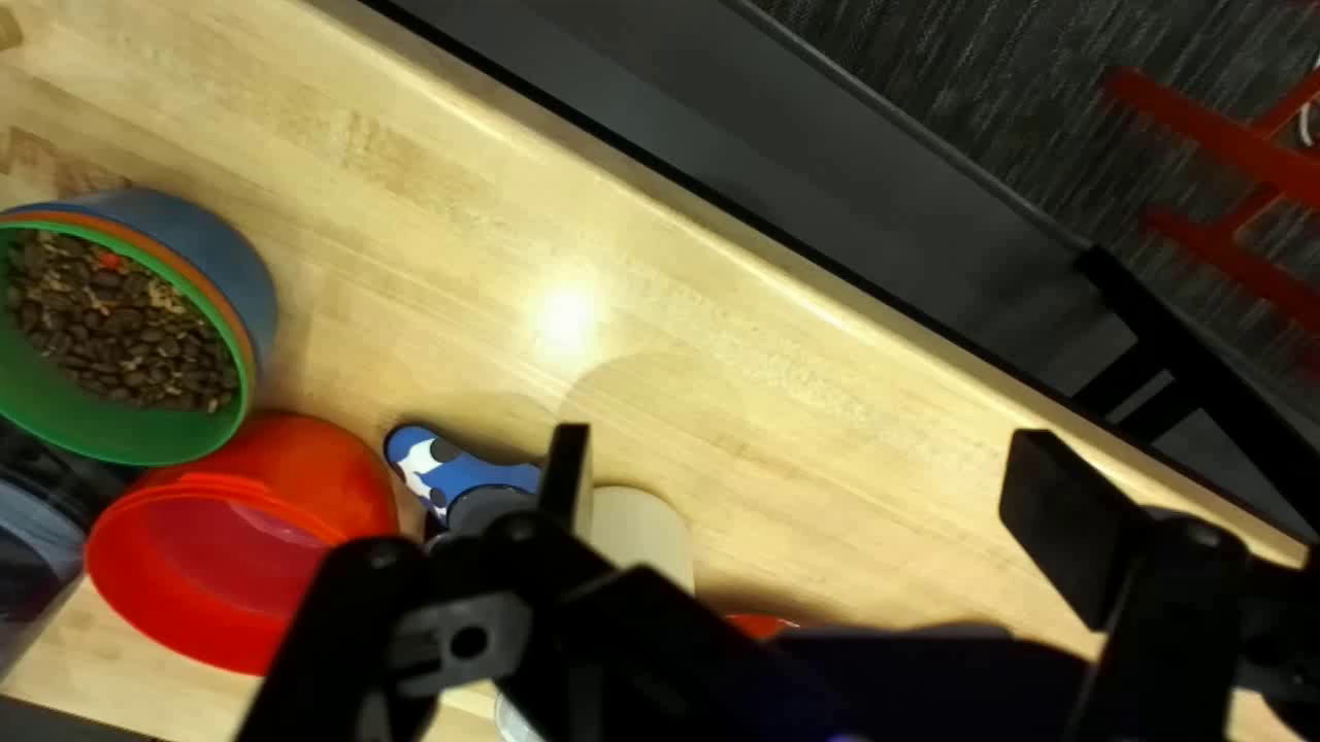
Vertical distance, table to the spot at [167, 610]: 6.0 cm
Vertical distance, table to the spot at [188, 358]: 2.8 cm
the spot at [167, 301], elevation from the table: 2.5 cm
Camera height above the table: 31.1 cm
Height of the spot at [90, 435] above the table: 5.4 cm
